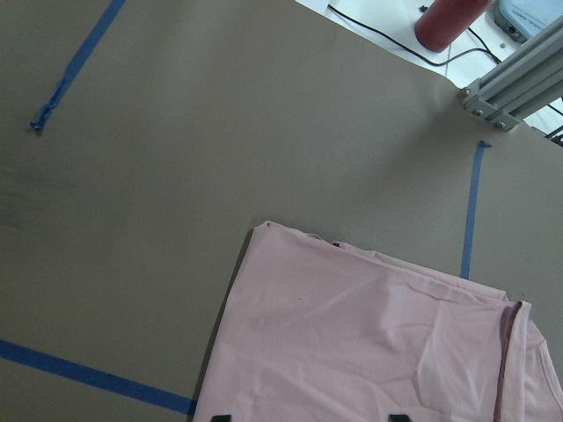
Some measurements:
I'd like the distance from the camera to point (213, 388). ~12 in
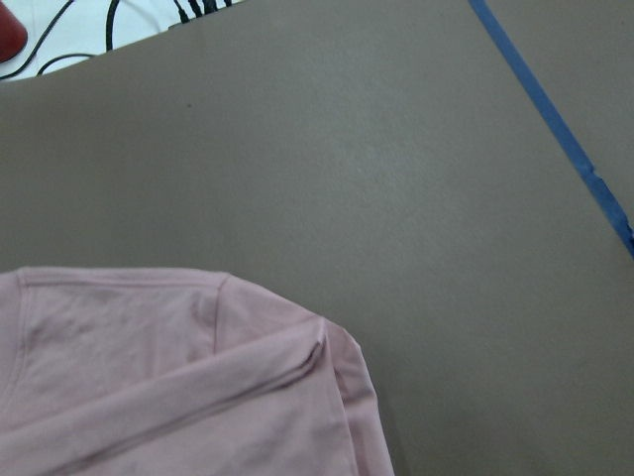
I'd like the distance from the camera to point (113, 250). ~11 in
